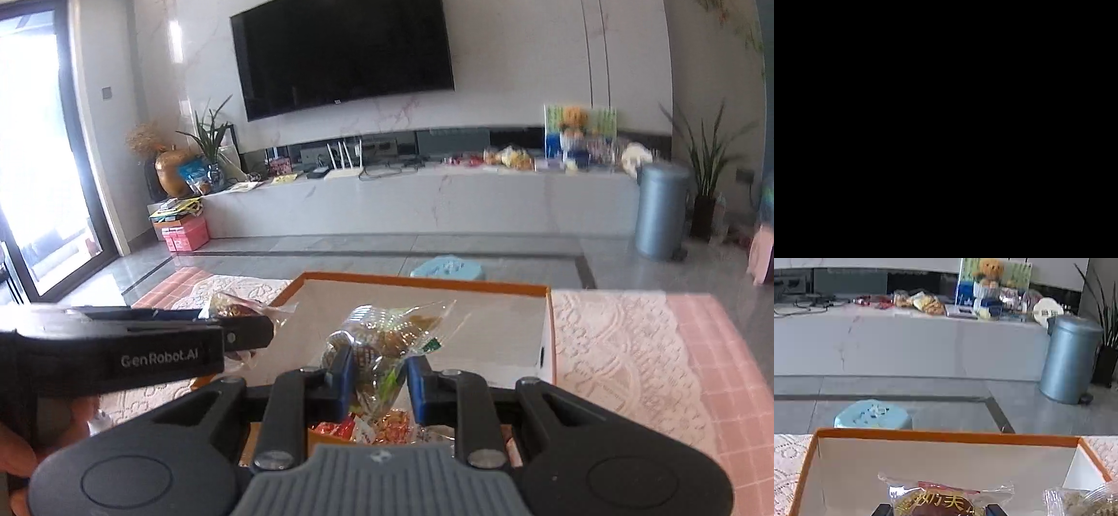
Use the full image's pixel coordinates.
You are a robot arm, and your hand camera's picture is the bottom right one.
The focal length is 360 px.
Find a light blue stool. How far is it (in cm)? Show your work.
Pixel: (874, 414)
Edges: (838, 413), (911, 416)
Size in pixels = √((911 - 838)² + (416 - 413)²) = 73 px
Actual size ≈ 22.6 cm
Distance = focal length × actual size / size in pixels = 360 × 22.6 / 73 = 111.5 cm
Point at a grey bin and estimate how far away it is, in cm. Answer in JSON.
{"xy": [1070, 359], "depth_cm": 155.7}
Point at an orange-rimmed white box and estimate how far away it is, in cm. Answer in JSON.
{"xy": [941, 438], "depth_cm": 36.3}
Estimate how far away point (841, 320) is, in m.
1.510
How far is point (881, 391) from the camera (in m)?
1.564
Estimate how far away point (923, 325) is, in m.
1.580
